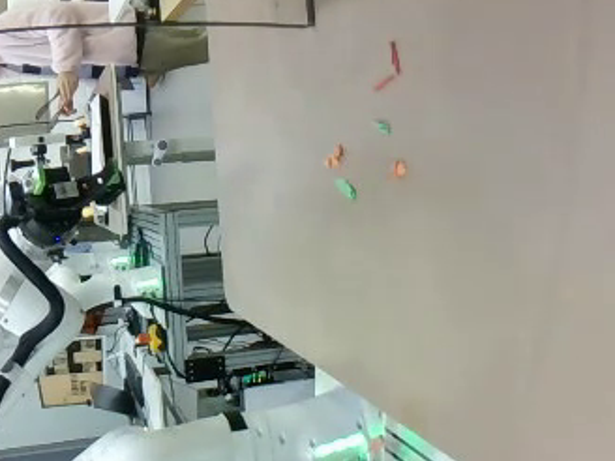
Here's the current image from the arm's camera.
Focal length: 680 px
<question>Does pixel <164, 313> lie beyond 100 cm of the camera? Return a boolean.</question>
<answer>true</answer>
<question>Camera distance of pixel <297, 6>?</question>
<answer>about 73.6 cm</answer>
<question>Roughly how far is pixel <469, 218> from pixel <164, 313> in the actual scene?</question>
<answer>about 197.8 cm</answer>
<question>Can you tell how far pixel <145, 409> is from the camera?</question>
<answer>about 275.0 cm</answer>
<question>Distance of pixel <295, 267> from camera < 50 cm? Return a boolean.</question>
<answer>false</answer>
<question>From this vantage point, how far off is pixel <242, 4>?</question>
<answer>about 90.5 cm</answer>
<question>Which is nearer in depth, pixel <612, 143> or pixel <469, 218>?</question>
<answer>pixel <612, 143></answer>
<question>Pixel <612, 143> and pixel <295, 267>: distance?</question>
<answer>about 50.8 cm</answer>
